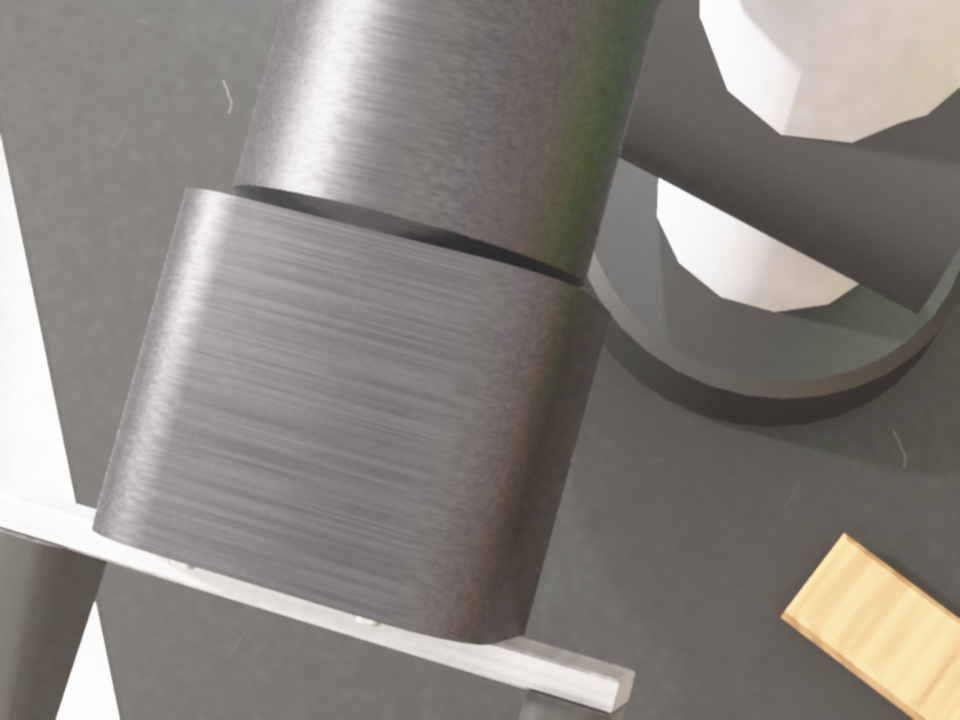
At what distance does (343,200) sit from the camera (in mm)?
294

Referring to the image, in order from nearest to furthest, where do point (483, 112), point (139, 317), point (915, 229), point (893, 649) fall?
1. point (483, 112)
2. point (915, 229)
3. point (893, 649)
4. point (139, 317)

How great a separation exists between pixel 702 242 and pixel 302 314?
0.761 feet

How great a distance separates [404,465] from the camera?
29.0 cm

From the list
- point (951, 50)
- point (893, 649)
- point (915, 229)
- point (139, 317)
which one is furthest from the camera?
point (139, 317)

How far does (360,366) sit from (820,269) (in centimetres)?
23.6

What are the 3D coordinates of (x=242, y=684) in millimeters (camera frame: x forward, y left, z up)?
(523, 69, -94)

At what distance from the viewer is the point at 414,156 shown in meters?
0.292

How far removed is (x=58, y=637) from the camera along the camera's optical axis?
0.329m

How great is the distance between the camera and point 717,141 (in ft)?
1.418

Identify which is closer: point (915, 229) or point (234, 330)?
point (234, 330)

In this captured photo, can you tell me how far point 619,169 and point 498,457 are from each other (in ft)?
0.863

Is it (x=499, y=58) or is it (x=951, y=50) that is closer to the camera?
(x=499, y=58)

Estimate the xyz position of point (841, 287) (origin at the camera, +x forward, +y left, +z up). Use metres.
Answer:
(0.518, -0.104, 0.021)

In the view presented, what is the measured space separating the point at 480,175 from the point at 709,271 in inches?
9.25

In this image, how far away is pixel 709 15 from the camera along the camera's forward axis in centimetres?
41.0

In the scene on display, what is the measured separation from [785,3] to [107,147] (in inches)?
11.15

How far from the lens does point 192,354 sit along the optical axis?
0.300 meters

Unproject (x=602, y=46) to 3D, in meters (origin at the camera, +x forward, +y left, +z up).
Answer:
(0.304, -0.021, 0.053)

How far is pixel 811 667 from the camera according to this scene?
20.67 inches

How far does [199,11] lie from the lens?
599 mm

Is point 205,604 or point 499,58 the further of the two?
point 205,604
